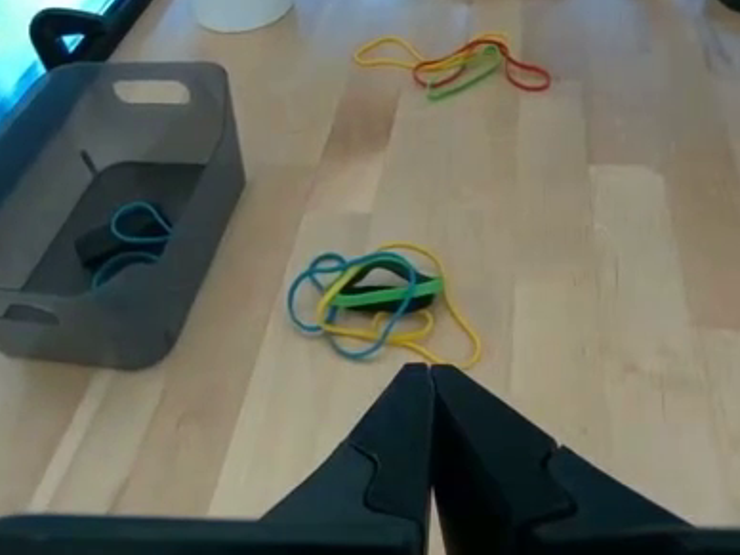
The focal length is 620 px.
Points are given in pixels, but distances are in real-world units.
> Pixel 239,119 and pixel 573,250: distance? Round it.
28 centimetres
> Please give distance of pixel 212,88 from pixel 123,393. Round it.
21 centimetres
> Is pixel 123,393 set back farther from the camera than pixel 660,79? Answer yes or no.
no
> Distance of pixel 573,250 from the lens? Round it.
38 centimetres
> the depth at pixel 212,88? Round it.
41 centimetres
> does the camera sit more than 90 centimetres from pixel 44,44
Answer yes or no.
no
